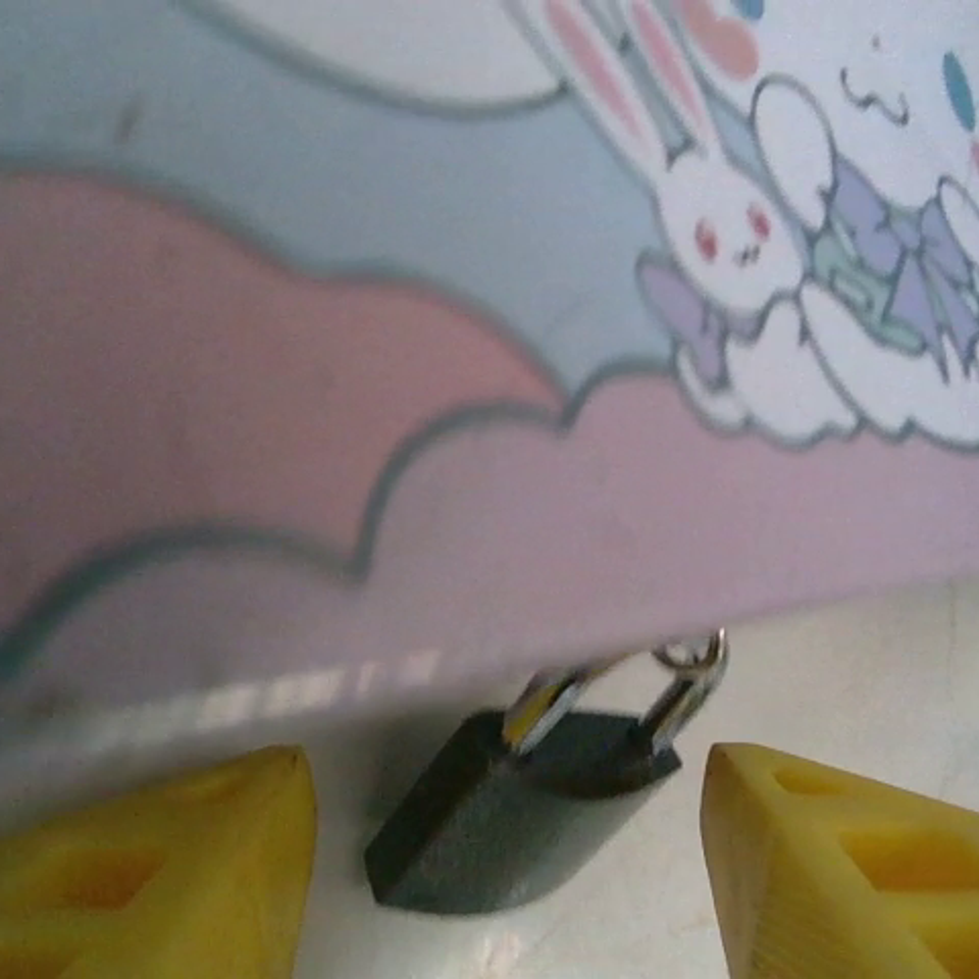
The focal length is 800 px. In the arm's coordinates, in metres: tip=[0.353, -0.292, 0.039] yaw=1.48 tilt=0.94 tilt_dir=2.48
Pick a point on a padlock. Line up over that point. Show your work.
Padlock: at (494, 812)
Spot straight below the gripper: (508, 786)
Error right in the image ~ -0.001 m
Error up in the image ~ -0.003 m
Image right, in the arm's axes = (cos(yaw), sin(yaw)) = (cos(1.48), sin(1.48)) = (0.091, 0.996)
Image up, in the arm's axes = (-sin(yaw), cos(yaw)) = (-0.996, 0.091)
Move = error right * image right + error up * image up = -0.001 * (0.091, 0.996) + (-0.003) * (-0.996, 0.091) = (0.003, -0.001) m
Target = tip + move = (0.353, -0.292) + (0.003, -0.001) = (0.356, -0.293) m
Length of the move = sqrt(0.003**2 + (-0.001)**2) = 0.003 m
Lined up to begin with (within 0.02 m)? 0.003 < 0.02, so yes
